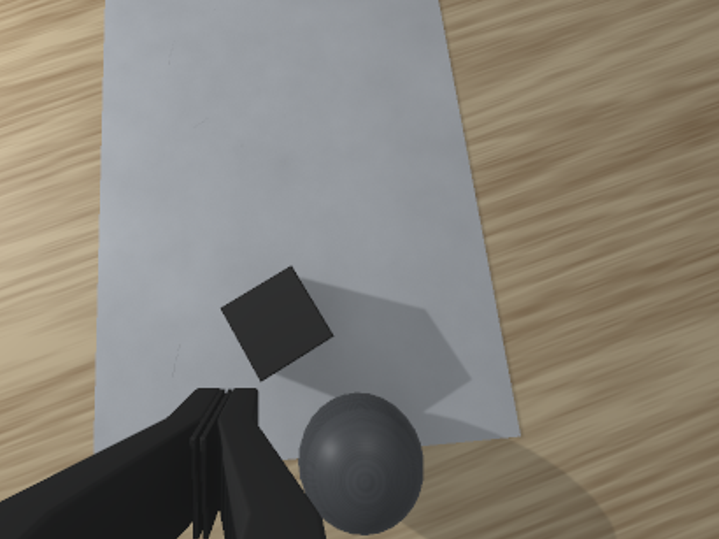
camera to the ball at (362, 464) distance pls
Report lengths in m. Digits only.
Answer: 0.177
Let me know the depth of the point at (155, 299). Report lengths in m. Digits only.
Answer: 0.245
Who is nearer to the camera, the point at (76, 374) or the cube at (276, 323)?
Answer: cube at (276, 323)
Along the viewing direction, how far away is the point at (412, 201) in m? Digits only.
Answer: 0.270
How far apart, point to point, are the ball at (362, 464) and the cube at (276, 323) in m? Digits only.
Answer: 0.080
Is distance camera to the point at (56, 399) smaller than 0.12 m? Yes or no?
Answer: No.
